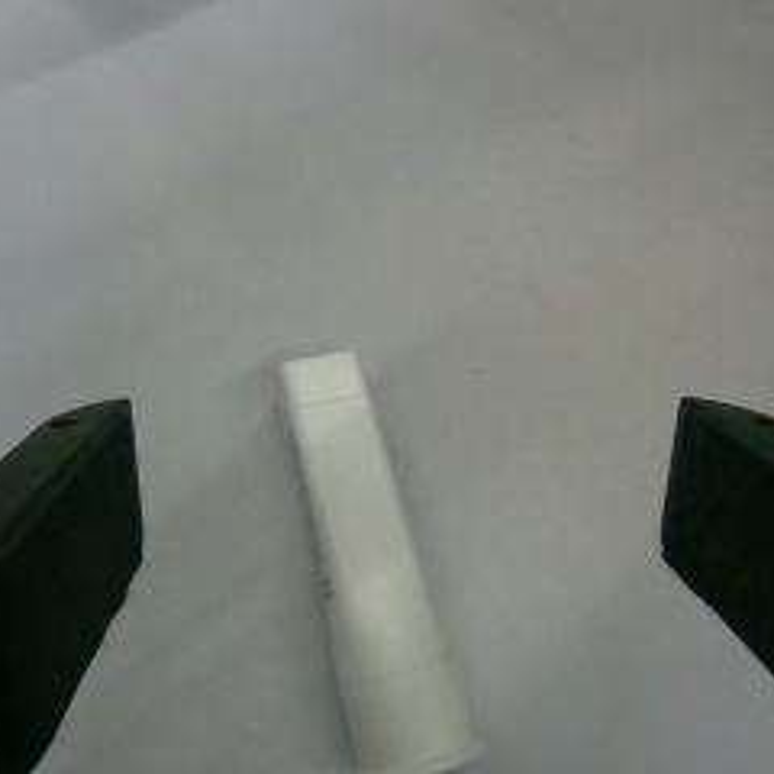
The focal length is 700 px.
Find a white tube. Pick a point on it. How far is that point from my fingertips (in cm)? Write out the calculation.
Where the fingertips would meet: at (407, 434), depth ~ 11.4 cm
White tube: at (411, 733), depth ~ 13.2 cm
Ahead = object depth - fingertip depth = 13.2 - 11.4 = 1.8 cm
Right of the fingertips ~ 0.2 cm
Down from the fingertips ~ 5.8 cm
Straight-line distance = sqrt(ahead**2 + right**2 + down**2) = sqrt(1.8**2 + 0.2**2 + 5.8**2) = 6.1 cm
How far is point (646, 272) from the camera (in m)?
0.21
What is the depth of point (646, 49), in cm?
24.8
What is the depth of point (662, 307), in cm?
20.6
